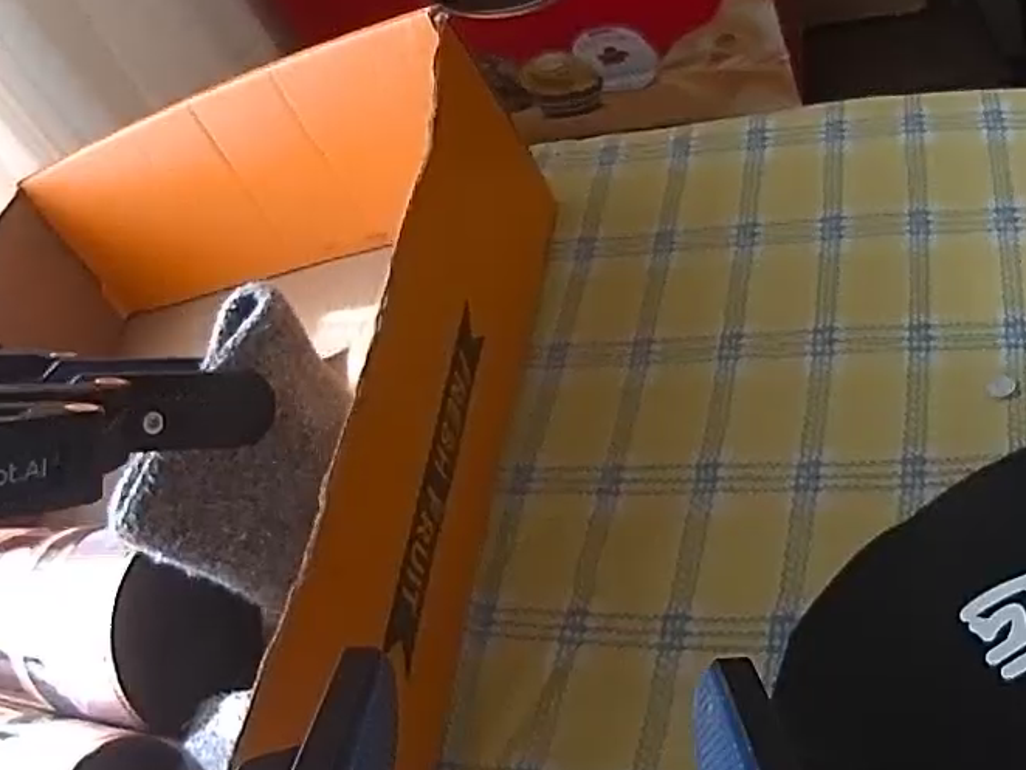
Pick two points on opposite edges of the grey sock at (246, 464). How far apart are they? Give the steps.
Actual size ≈ 6.5 cm
Opposite edges: (184, 571), (314, 350)
Apparent size = sqrt((314 - 184)^2 + (571 - 350)^2) = 256 px
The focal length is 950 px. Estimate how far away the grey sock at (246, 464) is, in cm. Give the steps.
Distance = focal length * actual size / apparent size = 950 * 6.5 / 256 = 24.1 cm
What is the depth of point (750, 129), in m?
0.34
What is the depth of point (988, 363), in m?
0.25
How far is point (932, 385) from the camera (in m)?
0.25
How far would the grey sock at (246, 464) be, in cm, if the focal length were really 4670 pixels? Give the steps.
Distance = focal length * actual size / apparent size = 4670 * 6.5 / 256 = 118.6 cm
